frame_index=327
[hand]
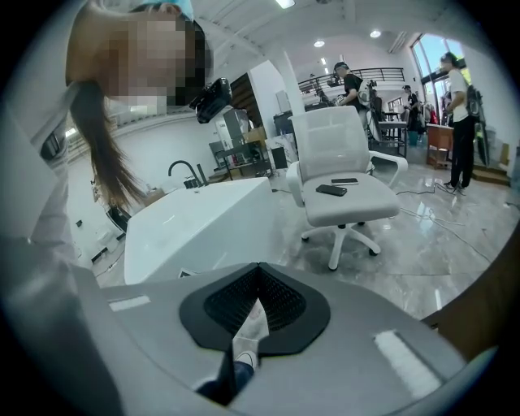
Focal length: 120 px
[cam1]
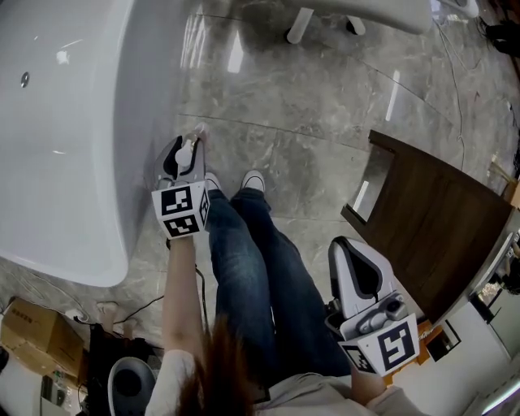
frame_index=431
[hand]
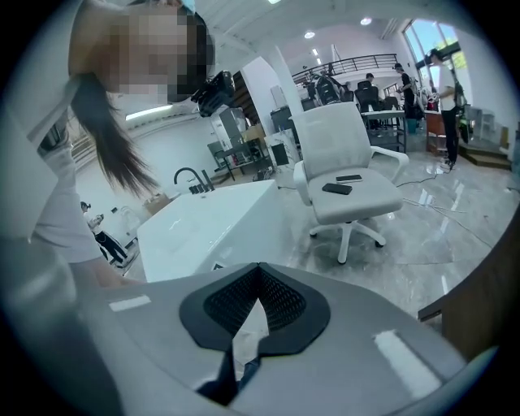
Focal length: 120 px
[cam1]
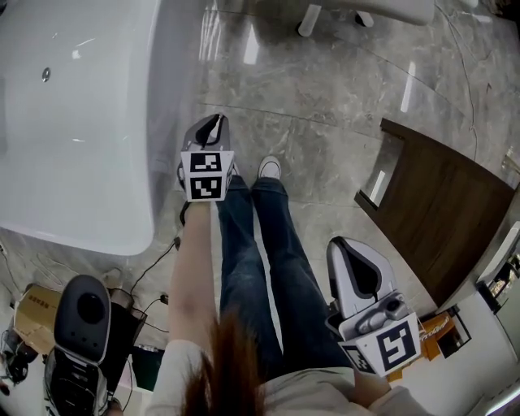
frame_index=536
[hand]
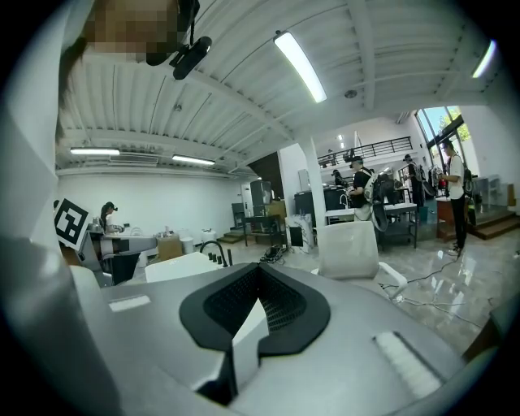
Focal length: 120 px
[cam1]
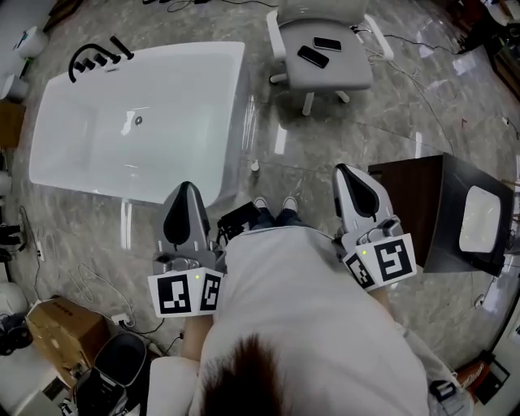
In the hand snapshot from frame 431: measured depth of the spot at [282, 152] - 2210 millimeters
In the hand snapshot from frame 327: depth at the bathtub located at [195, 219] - 442 millimeters
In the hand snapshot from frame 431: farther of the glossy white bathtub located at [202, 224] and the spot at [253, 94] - the spot at [253, 94]
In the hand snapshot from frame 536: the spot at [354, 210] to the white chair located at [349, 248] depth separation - 968 millimeters
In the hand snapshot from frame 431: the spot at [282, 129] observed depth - 2260 millimeters
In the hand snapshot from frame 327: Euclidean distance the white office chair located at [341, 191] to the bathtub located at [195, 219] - 654 millimeters
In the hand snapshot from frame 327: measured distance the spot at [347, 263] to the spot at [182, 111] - 5008 millimeters
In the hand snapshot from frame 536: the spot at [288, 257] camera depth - 2264 millimeters
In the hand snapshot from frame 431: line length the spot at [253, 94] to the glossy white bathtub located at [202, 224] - 3132 millimeters
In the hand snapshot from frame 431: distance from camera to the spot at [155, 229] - 762 millimeters
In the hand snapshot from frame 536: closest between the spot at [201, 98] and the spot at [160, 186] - the spot at [201, 98]
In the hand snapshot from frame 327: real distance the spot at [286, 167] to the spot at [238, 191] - 1930 millimeters
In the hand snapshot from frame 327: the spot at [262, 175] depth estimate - 2449 millimeters
